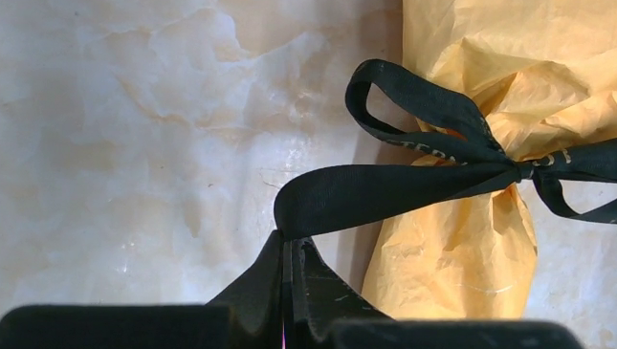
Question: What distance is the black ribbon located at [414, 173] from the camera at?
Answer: 14.4 cm

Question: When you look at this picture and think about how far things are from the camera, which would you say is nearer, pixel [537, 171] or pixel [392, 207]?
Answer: pixel [392, 207]

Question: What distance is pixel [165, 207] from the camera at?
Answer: 19.8 cm

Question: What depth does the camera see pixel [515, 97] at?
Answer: 18.0 cm

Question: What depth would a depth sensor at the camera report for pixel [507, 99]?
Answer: 18.0 cm

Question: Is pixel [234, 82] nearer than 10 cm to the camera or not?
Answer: no

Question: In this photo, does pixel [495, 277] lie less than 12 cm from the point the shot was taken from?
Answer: no

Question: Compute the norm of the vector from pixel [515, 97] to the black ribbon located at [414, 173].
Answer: 7.1 cm

